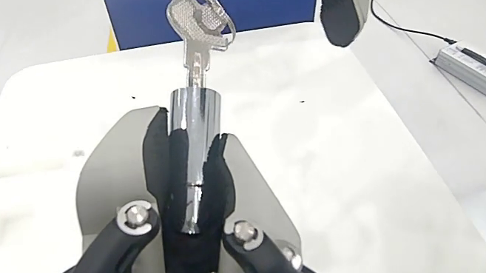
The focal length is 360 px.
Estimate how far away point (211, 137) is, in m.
0.12
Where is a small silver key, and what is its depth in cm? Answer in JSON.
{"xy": [197, 17], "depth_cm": 14.2}
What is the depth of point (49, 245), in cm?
35.9
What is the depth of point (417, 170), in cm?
40.2
